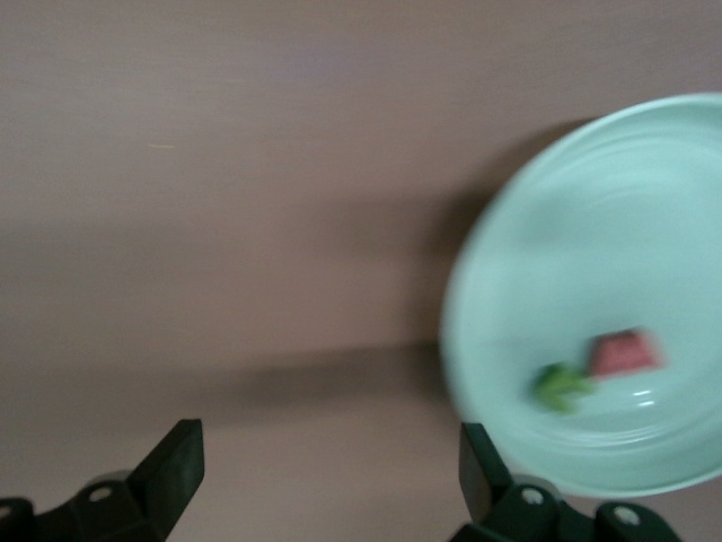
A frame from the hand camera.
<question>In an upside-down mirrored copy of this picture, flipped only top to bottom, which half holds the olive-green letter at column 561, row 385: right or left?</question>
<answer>right</answer>
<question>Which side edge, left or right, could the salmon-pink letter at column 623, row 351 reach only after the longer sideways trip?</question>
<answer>left</answer>
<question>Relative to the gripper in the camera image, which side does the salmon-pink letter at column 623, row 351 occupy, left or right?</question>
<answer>right</answer>
